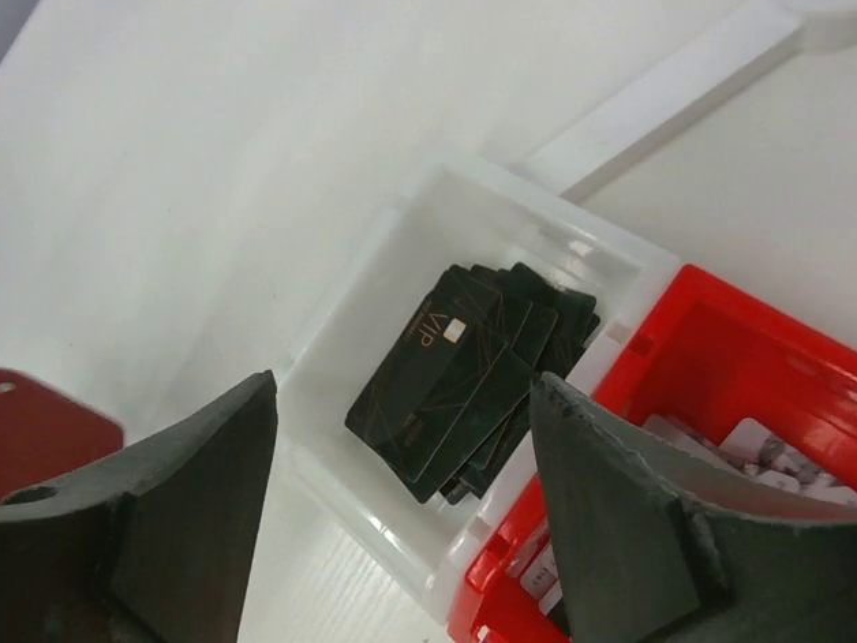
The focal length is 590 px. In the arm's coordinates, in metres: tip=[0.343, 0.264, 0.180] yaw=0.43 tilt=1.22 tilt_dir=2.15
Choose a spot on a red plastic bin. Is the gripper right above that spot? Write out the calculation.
Red plastic bin: at (815, 376)
Going straight down, the gripper lands at: (527, 443)
Offset right in the image ~ 0.114 m
Offset up in the image ~ 0.014 m
Image right, in the arm's axes = (cos(yaw), sin(yaw)) = (cos(0.43), sin(0.43)) = (0.909, 0.417)
Image up, in the arm's axes = (-sin(yaw), cos(yaw)) = (-0.417, 0.909)
Move = offset right * image right + offset up * image up = 0.114 * (0.909, 0.417) + 0.014 * (-0.417, 0.909) = (0.098, 0.060) m
New position = tip + move = (0.343, 0.264) + (0.098, 0.060) = (0.441, 0.324) m
Distance to move = sqrt(0.098**2 + 0.060**2) = 0.115 m
Lined up (within 0.02 m)? 0.115 >= 0.02, so no
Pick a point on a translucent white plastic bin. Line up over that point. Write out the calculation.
Translucent white plastic bin: at (371, 295)
Going straight down, the gripper lands at: (527, 443)
Offset right in the image ~ -0.058 m
Offset up in the image ~ 0.065 m
Image right, in the arm's axes = (cos(yaw), sin(yaw)) = (cos(0.43), sin(0.43)) = (0.909, 0.417)
Image up, in the arm's axes = (-sin(yaw), cos(yaw)) = (-0.417, 0.909)
Move = offset right * image right + offset up * image up = -0.058 * (0.909, 0.417) + 0.065 * (-0.417, 0.909) = (-0.080, 0.035) m
New position = tip + move = (0.343, 0.264) + (-0.080, 0.035) = (0.263, 0.299) m
Distance to move = sqrt((-0.080)**2 + 0.035**2) = 0.087 m
Lined up to begin with (within 0.02 m)? 0.087 >= 0.02, so no
